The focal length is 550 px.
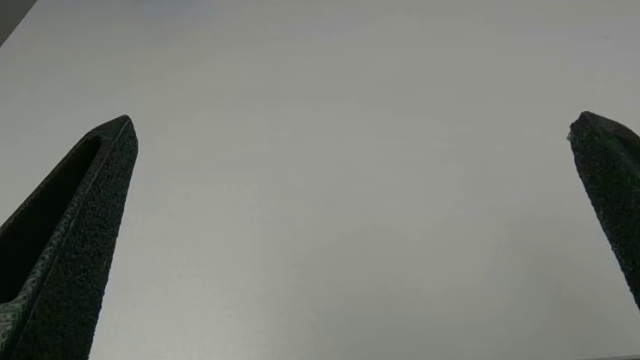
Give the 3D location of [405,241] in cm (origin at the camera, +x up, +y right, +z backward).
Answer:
(-2.9, 4.0, -26.4)

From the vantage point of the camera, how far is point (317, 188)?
0.967ft

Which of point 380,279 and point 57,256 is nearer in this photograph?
point 57,256

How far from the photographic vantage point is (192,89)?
373 mm

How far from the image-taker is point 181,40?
0.420m

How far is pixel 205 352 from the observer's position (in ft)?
0.782

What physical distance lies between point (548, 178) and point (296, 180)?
130 mm

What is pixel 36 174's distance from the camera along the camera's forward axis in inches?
13.03

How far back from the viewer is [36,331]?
0.252 feet

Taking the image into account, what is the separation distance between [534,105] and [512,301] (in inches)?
5.15

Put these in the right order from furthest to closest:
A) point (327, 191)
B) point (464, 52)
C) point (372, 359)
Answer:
point (464, 52) → point (327, 191) → point (372, 359)

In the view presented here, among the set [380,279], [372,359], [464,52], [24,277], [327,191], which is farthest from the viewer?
[464,52]

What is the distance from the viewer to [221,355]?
0.237 m

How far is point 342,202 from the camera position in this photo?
28.6 centimetres

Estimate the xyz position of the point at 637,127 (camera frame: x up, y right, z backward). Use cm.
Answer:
(2.8, 17.0, -29.3)

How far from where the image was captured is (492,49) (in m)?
0.360

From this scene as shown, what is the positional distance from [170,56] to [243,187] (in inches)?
6.20

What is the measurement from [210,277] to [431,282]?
10.3 centimetres

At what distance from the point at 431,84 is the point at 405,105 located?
0.087 ft

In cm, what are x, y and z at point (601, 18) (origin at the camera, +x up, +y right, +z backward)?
(11.0, 19.2, -36.9)

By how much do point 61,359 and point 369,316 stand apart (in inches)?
6.68

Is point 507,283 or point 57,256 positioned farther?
point 507,283
